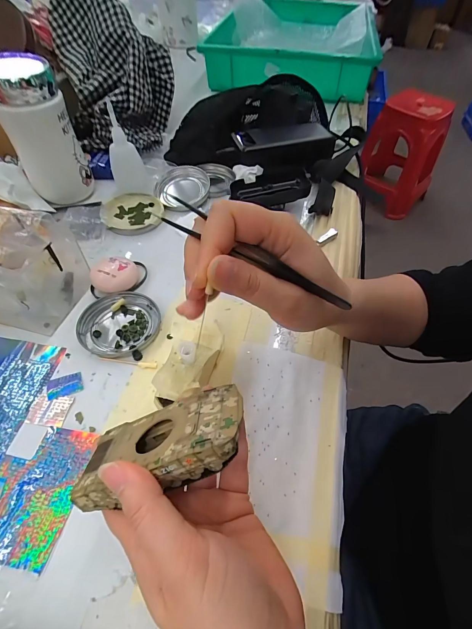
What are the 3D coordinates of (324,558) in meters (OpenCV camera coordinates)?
(0.062, 0.173, 0.193)

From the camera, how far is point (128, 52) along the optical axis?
0.502 metres

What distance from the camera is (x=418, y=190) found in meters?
1.729

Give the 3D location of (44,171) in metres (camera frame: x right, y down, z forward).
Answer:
(-0.245, -0.179, 0.433)

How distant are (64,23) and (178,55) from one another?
457 millimetres

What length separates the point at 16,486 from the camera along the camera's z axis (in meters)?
0.229

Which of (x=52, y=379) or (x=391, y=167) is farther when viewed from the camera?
(x=391, y=167)

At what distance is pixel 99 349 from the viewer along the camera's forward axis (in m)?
0.305

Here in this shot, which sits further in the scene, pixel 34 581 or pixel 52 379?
pixel 52 379

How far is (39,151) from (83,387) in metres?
0.311

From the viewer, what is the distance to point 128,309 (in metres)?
0.335

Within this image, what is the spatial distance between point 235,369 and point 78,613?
0.201m

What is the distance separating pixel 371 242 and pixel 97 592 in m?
1.968

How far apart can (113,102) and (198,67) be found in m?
0.520

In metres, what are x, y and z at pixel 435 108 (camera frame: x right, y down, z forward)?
(1.018, -1.023, 1.595)

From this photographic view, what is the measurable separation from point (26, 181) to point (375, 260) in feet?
5.988

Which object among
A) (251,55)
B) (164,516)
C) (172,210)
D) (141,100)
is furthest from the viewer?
(251,55)

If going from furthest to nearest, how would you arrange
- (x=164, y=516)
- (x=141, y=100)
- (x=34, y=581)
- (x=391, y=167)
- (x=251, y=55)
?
(x=391, y=167), (x=251, y=55), (x=141, y=100), (x=34, y=581), (x=164, y=516)

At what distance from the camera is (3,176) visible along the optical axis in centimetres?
40.9

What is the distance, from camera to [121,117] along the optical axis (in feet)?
1.686

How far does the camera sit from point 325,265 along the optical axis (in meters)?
0.200

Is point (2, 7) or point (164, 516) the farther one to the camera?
point (2, 7)

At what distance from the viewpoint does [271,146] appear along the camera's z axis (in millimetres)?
476
